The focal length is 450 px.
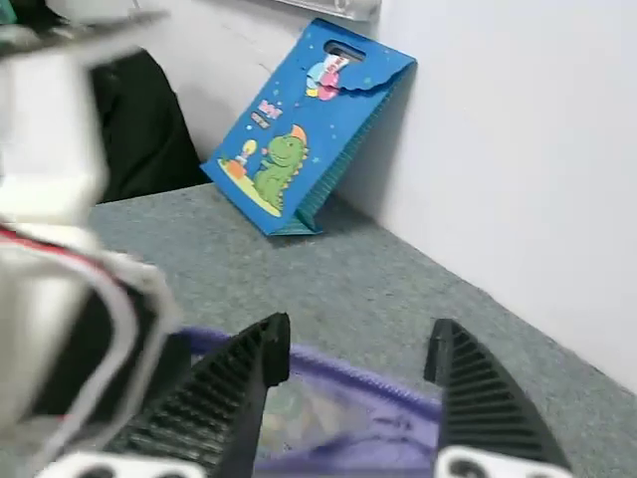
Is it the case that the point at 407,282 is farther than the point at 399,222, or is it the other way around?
the point at 399,222

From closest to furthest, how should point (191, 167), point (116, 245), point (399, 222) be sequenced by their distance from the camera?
point (116, 245), point (399, 222), point (191, 167)

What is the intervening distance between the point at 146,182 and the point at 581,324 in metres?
0.584

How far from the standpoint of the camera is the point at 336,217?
2.005ft

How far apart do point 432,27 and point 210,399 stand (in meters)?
0.493

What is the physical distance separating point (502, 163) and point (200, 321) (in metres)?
0.336

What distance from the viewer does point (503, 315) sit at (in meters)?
0.478

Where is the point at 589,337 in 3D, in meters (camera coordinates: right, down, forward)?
(0.249, 0.093, 0.429)

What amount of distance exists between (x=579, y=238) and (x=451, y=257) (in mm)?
147

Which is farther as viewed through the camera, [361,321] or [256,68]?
[256,68]

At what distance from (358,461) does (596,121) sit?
33.7cm

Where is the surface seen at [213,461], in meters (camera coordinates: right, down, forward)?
(-0.019, 0.038, 0.077)

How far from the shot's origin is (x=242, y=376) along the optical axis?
0.100 m

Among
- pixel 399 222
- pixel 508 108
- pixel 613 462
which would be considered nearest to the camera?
pixel 613 462

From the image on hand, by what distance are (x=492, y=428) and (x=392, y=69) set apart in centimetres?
48.5

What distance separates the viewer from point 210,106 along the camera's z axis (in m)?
0.927

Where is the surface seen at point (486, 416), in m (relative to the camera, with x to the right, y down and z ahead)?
(0.030, 0.034, 0.086)

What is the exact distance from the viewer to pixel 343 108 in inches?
21.02

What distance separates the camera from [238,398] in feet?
0.306

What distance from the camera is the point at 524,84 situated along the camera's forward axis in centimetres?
42.5

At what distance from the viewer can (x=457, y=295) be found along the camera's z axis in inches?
19.60

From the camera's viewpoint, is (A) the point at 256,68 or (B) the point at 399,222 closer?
(B) the point at 399,222

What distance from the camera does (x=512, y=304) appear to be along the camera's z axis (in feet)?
1.592
